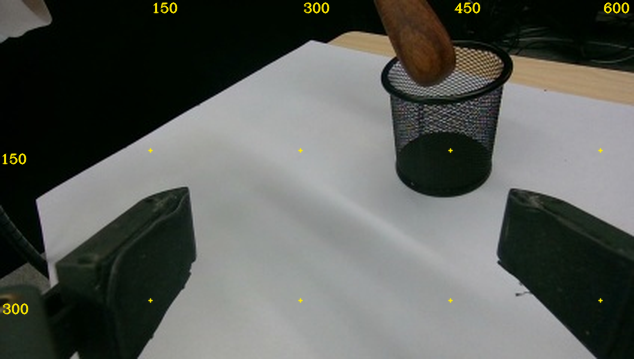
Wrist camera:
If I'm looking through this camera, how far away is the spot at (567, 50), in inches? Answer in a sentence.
From the lens, the spot at (567, 50) is about 56.6 in away.
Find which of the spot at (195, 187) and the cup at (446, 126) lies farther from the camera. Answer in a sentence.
Out of the spot at (195, 187) and the cup at (446, 126), the one further from the camera is the spot at (195, 187).
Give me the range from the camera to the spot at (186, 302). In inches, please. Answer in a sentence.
Along the camera's viewing axis, the spot at (186, 302) is 10.3 in out.
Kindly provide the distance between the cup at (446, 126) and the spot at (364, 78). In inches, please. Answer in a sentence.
The straight-line distance between the cup at (446, 126) and the spot at (364, 78) is 10.1 in.
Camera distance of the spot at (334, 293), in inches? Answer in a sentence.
Along the camera's viewing axis, the spot at (334, 293) is 9.3 in out.
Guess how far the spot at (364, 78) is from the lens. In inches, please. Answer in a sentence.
The spot at (364, 78) is at a depth of 18.1 in.
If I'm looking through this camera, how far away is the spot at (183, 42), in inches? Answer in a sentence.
The depth of the spot at (183, 42) is 34.9 in.
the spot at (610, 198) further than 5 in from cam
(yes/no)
yes
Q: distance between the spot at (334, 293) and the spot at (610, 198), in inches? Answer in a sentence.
The spot at (334, 293) and the spot at (610, 198) sit about 8.4 in from each other.
